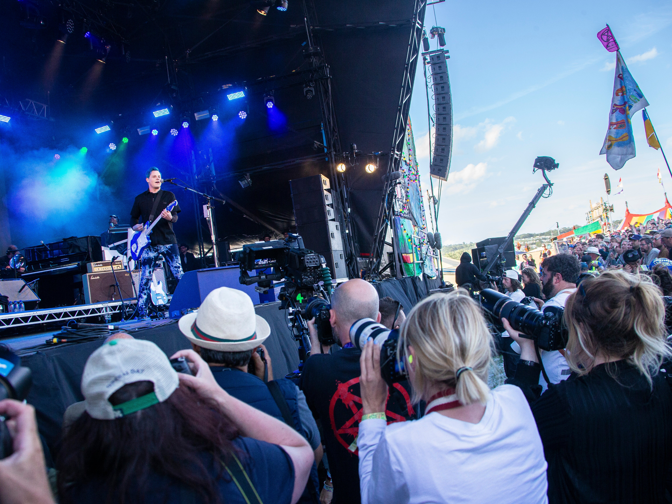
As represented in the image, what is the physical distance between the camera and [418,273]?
10.1 metres

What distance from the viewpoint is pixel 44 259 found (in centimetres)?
674

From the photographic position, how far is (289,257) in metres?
2.76

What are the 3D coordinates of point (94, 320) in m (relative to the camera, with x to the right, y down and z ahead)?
(-3.44, 0.97, 5.83)

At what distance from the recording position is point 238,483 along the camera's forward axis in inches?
36.4

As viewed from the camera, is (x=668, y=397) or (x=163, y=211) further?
(x=163, y=211)

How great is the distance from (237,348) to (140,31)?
32.5 ft

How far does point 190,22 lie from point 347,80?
3567 mm

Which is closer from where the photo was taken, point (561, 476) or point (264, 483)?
point (264, 483)

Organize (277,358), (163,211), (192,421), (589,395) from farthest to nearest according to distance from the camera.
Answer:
(163,211) → (277,358) → (589,395) → (192,421)

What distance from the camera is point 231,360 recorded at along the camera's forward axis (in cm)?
142

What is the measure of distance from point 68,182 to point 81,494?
37.7 feet

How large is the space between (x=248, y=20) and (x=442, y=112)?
4.57 m

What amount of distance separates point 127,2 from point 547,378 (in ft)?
32.6

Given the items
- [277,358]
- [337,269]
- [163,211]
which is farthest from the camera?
[337,269]

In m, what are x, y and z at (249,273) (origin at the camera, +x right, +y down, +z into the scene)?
(-0.96, 0.24, 4.49)

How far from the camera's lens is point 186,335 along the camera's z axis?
1.44 metres

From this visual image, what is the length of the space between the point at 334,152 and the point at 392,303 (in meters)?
6.60

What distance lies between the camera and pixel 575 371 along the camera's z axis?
1449 millimetres

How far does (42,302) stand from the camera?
280 inches

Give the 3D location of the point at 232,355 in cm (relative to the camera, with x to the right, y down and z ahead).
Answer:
(-36, 36, 142)

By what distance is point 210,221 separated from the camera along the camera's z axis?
8.37 m

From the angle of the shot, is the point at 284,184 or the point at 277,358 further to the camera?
the point at 284,184
